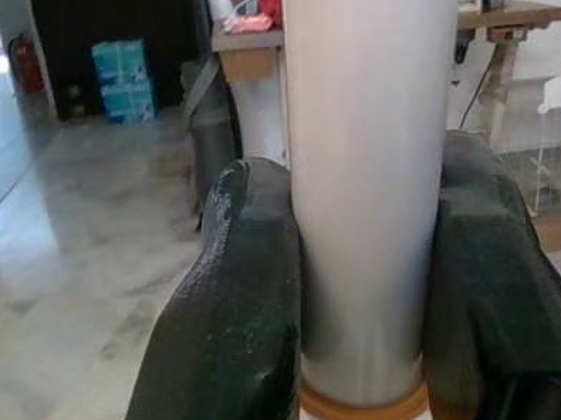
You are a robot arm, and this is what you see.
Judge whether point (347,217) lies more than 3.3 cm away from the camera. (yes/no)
Yes
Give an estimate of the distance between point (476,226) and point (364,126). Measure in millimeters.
18 mm
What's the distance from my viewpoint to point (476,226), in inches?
2.5 in
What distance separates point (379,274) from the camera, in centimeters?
7.6 cm
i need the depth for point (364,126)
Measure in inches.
2.8 in
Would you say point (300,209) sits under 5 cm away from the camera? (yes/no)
No
